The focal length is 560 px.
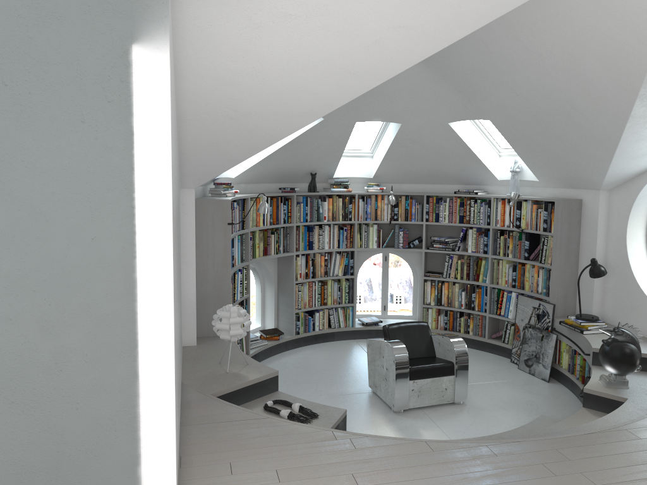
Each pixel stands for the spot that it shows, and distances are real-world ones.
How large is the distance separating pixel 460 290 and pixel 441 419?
249 centimetres

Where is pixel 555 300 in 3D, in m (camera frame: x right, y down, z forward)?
(2.68, 0.86, 6.46)

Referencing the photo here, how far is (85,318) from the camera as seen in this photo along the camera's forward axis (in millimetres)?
2532

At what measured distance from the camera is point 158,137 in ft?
8.29

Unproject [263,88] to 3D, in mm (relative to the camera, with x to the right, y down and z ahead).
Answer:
(-383, -882, 3588)

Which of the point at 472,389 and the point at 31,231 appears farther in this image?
the point at 472,389

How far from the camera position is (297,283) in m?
7.39

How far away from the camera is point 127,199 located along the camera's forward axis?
2.52 meters

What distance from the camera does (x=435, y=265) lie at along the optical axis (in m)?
7.95

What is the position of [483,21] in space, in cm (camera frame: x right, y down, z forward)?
(89, -114, 312)

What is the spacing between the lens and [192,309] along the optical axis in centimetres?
524

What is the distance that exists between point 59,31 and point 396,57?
1866 millimetres

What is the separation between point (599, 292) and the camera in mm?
6275

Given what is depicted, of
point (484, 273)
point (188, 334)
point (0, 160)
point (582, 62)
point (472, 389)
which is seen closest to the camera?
point (0, 160)

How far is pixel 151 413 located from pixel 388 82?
4.46 m

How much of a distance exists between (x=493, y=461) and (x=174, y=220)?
2.27m

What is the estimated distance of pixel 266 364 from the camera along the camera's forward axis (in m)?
6.80

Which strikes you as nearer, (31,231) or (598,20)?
(31,231)

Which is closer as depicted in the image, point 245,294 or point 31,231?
point 31,231

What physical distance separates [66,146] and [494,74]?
12.8 ft

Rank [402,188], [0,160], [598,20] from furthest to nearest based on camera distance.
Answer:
1. [402,188]
2. [598,20]
3. [0,160]

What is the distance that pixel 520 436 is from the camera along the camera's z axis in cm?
427

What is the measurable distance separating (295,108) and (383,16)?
3.48ft
